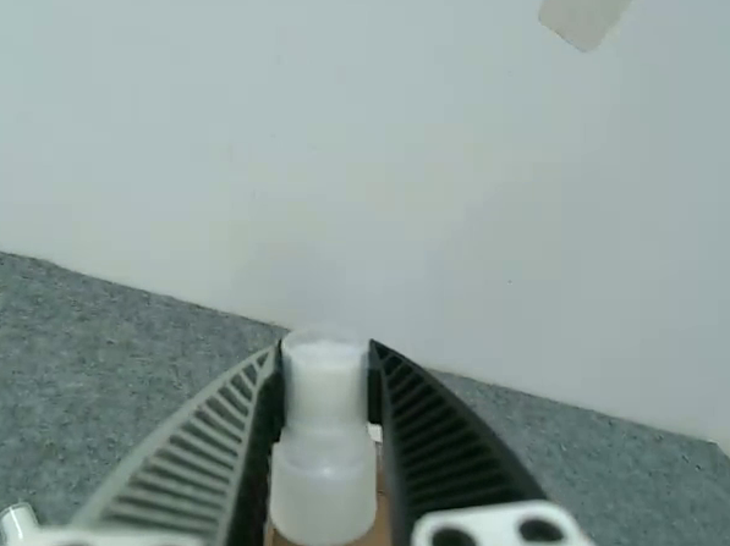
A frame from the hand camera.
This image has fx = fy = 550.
Find the depth of point (x=127, y=193).
Answer: Approximately 49.2 cm
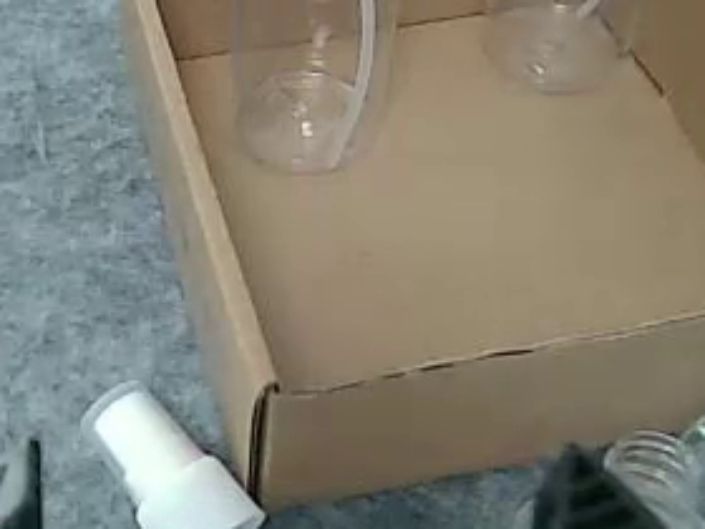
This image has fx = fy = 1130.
Find the depth of point (x=305, y=109).
Answer: Approximately 32.6 cm
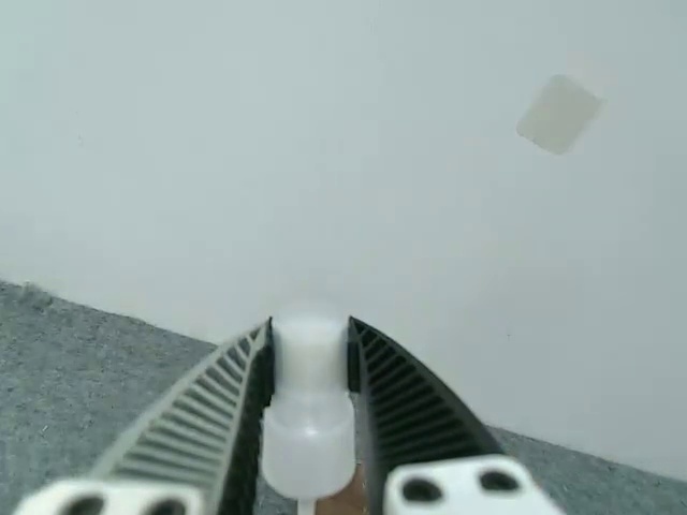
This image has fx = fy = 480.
Find the depth of point (x=176, y=103).
Answer: Approximately 47.6 cm
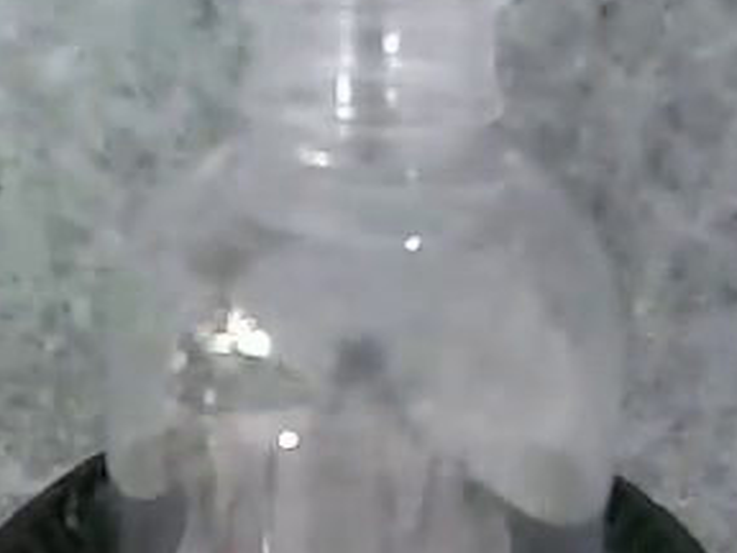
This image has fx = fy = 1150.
Find the depth of point (x=541, y=98).
Answer: Approximately 11.8 cm
